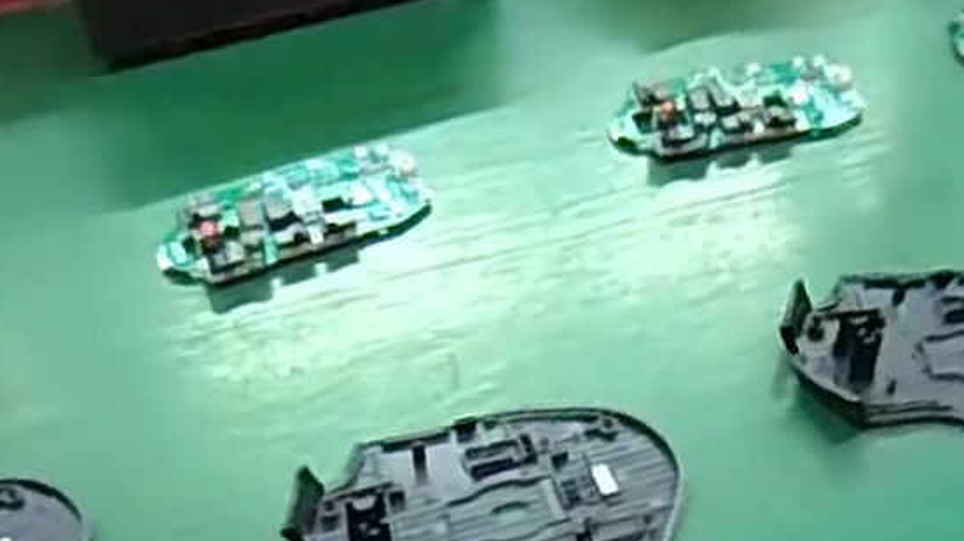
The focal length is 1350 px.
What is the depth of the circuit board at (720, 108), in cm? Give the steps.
Edges: (608, 130), (855, 87)
Actual span ≈ 9.9 cm
Span in pixels = sqrt((855 - 608)^2 + (130 - 87)^2) = 251 px
Distance from the camera = focal length * actual span / span in pixels = 1350 * 9.9 / 251 = 53.2 cm
